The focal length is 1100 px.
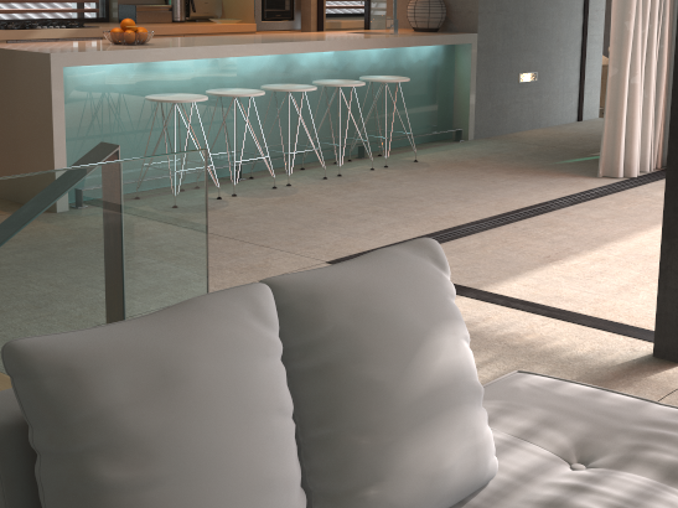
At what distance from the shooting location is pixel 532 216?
6.42m

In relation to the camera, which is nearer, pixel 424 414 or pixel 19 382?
pixel 19 382

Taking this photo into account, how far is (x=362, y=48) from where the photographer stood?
8.00 meters

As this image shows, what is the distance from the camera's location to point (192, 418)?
1587mm

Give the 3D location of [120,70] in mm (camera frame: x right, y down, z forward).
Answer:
(-1316, -1115, 6643)

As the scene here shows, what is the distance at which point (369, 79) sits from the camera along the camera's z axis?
7.83 meters

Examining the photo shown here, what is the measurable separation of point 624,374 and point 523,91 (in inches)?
244

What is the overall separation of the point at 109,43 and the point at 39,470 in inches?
226

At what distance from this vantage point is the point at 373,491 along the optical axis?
6.14 ft

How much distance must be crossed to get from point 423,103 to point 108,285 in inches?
269

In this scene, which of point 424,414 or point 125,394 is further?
point 424,414

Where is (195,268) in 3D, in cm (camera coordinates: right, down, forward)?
(-32, 3, 249)

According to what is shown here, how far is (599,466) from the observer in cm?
228

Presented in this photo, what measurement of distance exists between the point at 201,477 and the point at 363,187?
5.61 metres

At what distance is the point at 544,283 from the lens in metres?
5.06

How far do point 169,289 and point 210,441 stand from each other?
89cm

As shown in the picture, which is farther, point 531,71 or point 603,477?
point 531,71

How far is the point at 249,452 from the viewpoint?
1659mm

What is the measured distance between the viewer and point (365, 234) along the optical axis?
19.2 ft

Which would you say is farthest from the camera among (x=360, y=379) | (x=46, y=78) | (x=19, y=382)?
(x=46, y=78)

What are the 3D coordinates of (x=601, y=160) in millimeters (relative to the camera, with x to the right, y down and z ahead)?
(1836, -653, 7546)

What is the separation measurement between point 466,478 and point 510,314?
8.32 feet

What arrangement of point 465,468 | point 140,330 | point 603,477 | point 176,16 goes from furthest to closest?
point 176,16 > point 603,477 > point 465,468 > point 140,330
